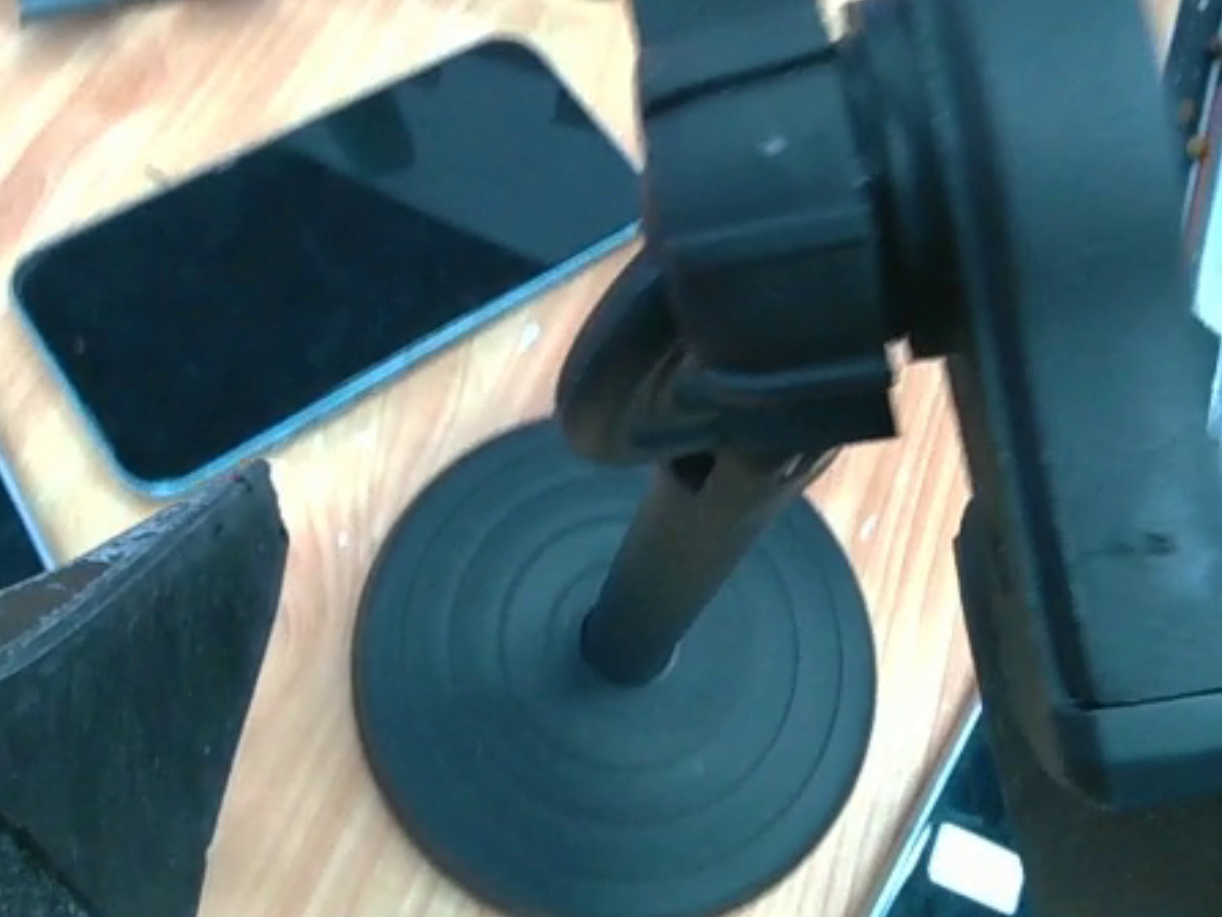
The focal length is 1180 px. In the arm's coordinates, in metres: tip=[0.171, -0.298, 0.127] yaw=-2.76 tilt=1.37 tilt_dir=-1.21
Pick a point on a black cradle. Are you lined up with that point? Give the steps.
Black cradle: at (1024, 214)
Where the gripper would land, going straight down: (621, 497)
Offset right in the image ≈ 0.012 m
Offset up in the image ≈ -0.018 m (measured parallel to the ground, though from here the point appears above the landing spot)
Image right, in the arm's axes = (cos(yaw), sin(yaw)) = (cos(-2.76), sin(-2.76)) = (-0.928, -0.372)
Image up, in the arm's axes = (-sin(yaw), cos(yaw)) = (0.372, -0.928)
Move = offset right × image right + offset up × image up = 0.012 × (-0.928, -0.372) + (-0.018) × (0.372, -0.928) = (-0.018, 0.012) m
New position = tip + move = (0.171, -0.298) + (-0.018, 0.012) = (0.153, -0.286) m
Length of the move = √((-0.018)² + 0.012²) = 0.022 m
Lined up (within 0.02 m)? 0.022 ≥ 0.02, so no
